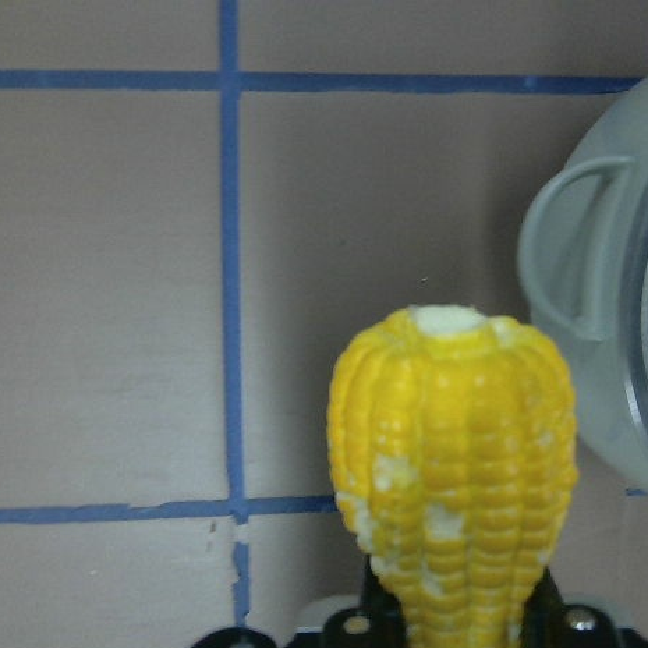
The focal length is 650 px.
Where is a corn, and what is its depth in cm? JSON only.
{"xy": [452, 414], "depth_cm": 10.8}
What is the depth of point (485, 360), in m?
0.114
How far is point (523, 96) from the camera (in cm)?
37.4
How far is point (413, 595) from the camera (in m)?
0.115
